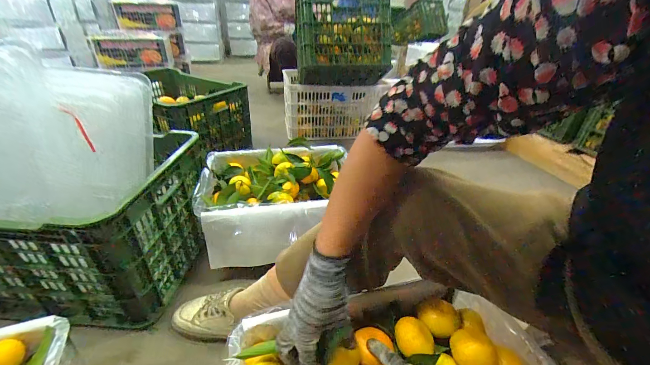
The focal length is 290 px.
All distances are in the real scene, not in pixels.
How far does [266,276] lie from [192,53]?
2.33m

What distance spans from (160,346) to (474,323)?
577 mm

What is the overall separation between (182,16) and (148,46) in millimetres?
775

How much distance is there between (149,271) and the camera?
1.808 feet

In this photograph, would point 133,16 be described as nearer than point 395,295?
No

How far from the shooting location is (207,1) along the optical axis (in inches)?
85.07

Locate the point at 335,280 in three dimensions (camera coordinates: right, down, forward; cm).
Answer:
(1.3, 11.7, 34.4)

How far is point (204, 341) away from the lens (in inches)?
22.04

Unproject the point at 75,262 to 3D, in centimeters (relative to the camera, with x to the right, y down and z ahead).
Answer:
(-42.3, 13.5, 48.5)

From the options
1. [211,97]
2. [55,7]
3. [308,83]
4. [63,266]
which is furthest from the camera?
[55,7]

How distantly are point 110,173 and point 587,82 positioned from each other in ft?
2.50

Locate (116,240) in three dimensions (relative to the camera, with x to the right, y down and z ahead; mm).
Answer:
(-343, 96, 471)

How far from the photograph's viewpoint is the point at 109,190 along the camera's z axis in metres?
0.61

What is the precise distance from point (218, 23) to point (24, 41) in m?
1.22

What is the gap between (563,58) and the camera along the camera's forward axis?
0.19 meters

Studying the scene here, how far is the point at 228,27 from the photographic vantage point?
8.065ft

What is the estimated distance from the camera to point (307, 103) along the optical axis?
4.176 ft

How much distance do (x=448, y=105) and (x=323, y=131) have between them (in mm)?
1091

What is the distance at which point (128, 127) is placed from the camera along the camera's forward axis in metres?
0.63

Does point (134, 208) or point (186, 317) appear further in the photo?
point (186, 317)

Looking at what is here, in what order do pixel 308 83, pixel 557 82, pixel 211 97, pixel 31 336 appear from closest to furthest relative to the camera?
pixel 557 82 → pixel 31 336 → pixel 211 97 → pixel 308 83

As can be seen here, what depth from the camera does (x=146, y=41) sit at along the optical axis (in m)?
1.55

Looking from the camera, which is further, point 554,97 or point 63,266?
point 63,266
